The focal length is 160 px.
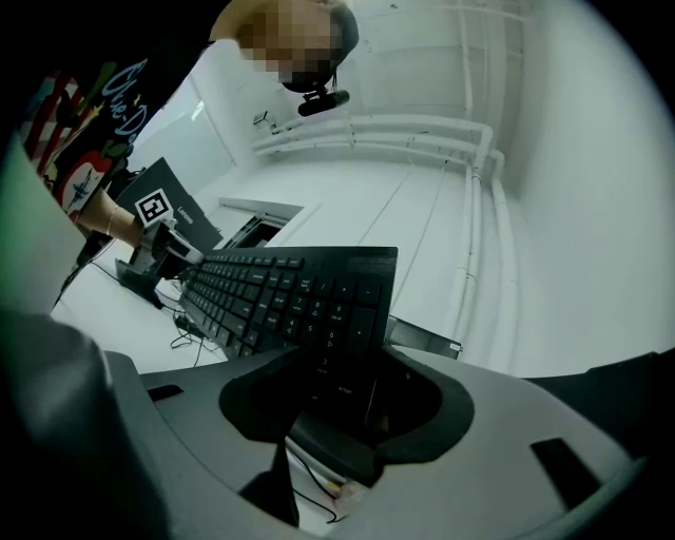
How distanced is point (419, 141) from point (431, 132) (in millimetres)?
163

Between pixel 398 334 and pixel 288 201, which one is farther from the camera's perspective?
pixel 288 201

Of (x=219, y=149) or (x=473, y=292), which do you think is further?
(x=219, y=149)

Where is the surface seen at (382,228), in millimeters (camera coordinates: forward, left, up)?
(902, -216, 231)

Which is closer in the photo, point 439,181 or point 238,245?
point 439,181

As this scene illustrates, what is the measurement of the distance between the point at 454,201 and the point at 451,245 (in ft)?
1.41

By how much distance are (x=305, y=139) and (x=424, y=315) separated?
2.32 meters

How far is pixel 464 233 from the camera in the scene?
0.67 m

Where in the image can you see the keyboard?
[295, 290]

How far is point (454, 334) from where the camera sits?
0.43 metres

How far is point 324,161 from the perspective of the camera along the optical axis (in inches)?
70.62

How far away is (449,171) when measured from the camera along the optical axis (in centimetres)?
117.9

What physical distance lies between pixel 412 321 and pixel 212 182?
10.541ft

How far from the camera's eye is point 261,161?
2.42m

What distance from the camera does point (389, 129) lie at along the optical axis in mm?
1233

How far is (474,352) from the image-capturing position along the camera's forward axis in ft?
1.43

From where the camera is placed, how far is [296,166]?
193.3cm

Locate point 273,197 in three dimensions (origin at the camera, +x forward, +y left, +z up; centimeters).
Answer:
(145.2, 71.6, 70.6)
